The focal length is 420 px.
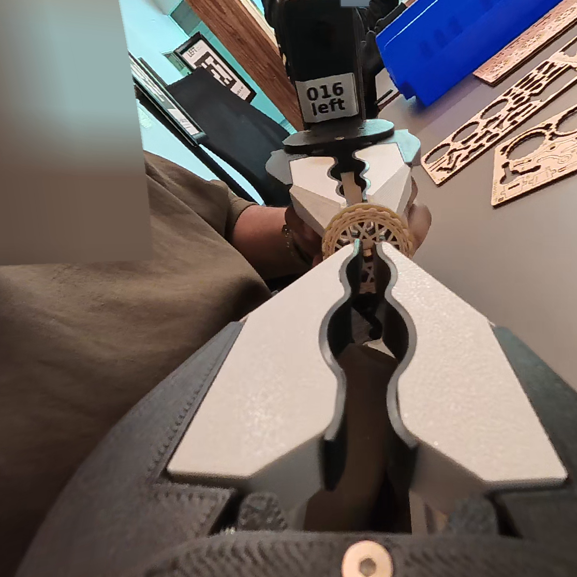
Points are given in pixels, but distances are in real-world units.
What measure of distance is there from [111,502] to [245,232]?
1.182 ft

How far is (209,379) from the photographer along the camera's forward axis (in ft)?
0.281

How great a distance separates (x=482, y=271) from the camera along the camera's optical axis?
0.832ft

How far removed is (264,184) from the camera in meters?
1.320

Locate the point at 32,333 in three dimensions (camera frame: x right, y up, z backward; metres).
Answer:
(-0.104, -0.019, -0.204)

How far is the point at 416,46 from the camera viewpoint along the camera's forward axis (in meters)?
0.530

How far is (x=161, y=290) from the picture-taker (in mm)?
268

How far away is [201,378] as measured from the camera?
86 millimetres

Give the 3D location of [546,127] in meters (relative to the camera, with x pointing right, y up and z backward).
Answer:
(0.213, 0.133, -0.305)

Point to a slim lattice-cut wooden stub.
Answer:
(367, 274)

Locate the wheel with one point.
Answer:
(343, 228)

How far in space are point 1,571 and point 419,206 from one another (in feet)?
0.811

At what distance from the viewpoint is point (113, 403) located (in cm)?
20.1

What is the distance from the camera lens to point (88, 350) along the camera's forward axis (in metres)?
0.211
